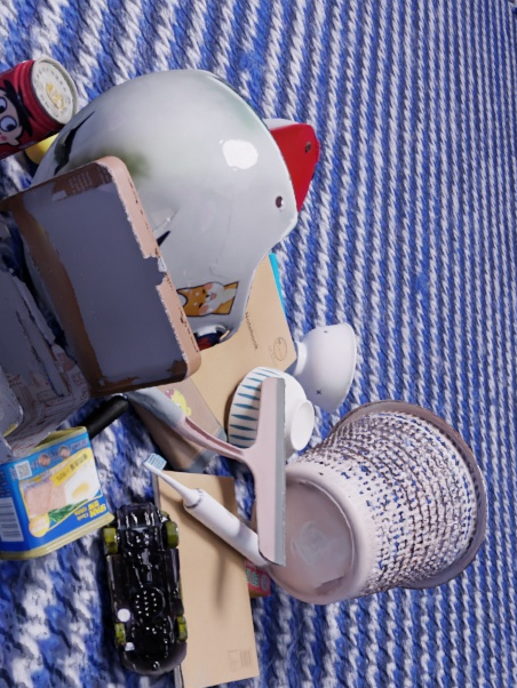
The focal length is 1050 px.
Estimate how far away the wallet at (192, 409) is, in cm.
109.2
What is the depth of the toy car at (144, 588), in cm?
96.3
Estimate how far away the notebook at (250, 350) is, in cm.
119.4
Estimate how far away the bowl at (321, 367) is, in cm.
134.1
